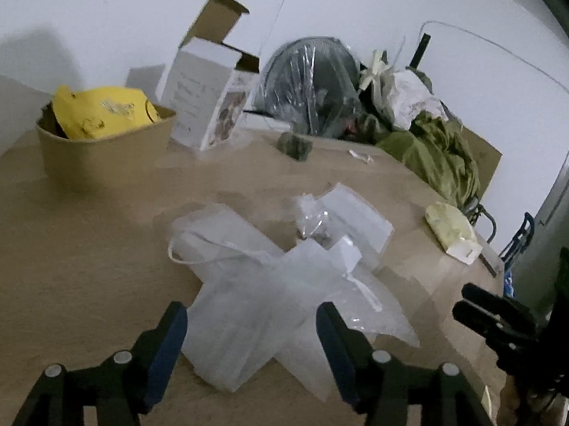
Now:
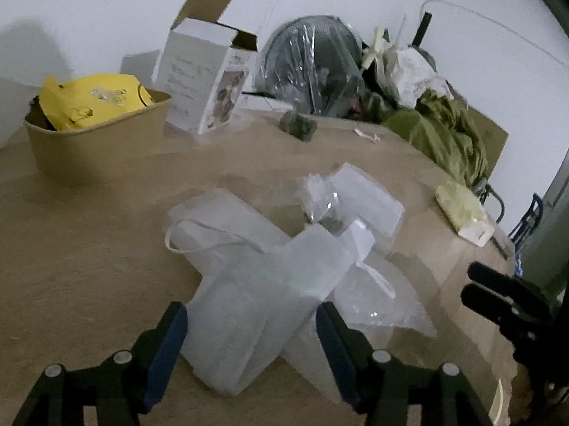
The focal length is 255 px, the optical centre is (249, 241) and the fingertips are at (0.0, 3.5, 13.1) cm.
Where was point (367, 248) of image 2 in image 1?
[353, 263]
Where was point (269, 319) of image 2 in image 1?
[265, 323]
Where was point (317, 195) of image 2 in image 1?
[309, 213]
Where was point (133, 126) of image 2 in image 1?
[140, 140]
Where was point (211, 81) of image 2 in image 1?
[214, 101]
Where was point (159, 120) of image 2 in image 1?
[164, 136]
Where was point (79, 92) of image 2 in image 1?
[91, 103]
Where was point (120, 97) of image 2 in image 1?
[128, 110]
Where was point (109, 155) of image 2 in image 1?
[117, 165]
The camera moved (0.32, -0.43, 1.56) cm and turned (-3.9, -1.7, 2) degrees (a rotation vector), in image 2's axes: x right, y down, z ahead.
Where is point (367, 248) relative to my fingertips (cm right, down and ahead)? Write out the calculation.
Match in image 1: (353, 263)
Lens distortion: small
Without the rotation = (353, 263) rotated by (3.9, 1.7, -2) degrees = (362, 242)
Parallax in y = 242 - 248 = -6 px, too small to triangulate
Depth: about 15.6 cm
Right of the camera: about 7.8 cm
Down from the camera: about 0.5 cm
From the fingertips = (right, down, depth) - fingertips = (7.8, 0.5, 15.6) - (0.0, 3.5, 13.1) = (7.8, -3.0, 2.5) cm
Between the fingers? no
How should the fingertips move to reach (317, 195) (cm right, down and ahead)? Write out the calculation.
Match in image 1: (309, 213)
Lens distortion: small
Without the rotation = (309, 213) rotated by (3.9, 1.7, -2) degrees = (316, 193)
Parallax in y = 193 - 195 = -2 px, too small to triangulate
Depth: about 16.7 cm
Right of the camera: about 4.6 cm
Down from the camera: about -3.1 cm
From the fingertips = (right, down, depth) - fingertips = (4.6, -3.1, 16.7) - (0.0, 3.5, 13.1) = (4.6, -6.6, 3.6) cm
Between the fingers? no
